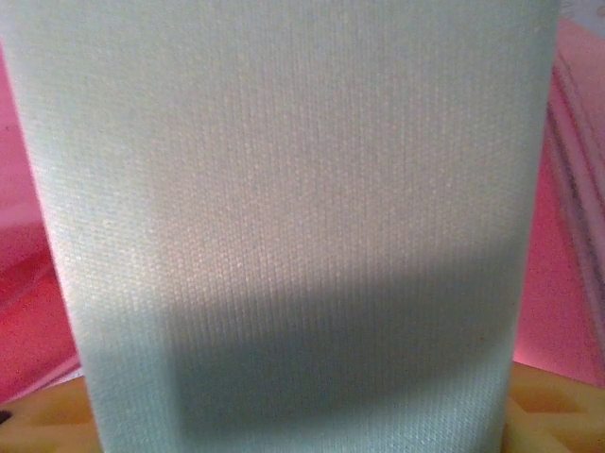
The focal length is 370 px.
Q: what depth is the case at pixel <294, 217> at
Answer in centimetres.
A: 5.4
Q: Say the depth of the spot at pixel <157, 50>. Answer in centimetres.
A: 5.0
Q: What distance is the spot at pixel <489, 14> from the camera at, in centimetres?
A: 5.0
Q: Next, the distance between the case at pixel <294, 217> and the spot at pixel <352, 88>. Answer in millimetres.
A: 20
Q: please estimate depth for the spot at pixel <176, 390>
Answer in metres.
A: 0.055
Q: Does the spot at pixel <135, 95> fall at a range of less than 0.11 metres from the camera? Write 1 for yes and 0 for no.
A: 1
